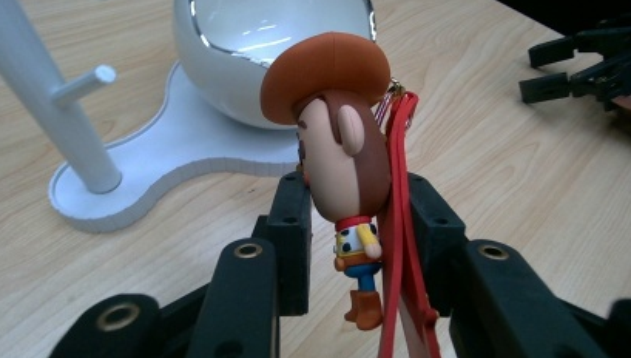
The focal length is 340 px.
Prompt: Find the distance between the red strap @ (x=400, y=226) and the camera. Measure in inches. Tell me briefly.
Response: Somewhere near 3.3 inches.

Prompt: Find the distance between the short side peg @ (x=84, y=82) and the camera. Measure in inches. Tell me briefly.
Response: Somewhere near 5.1 inches.

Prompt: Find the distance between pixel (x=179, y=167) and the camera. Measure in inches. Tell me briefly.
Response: Somewhere near 8.7 inches.

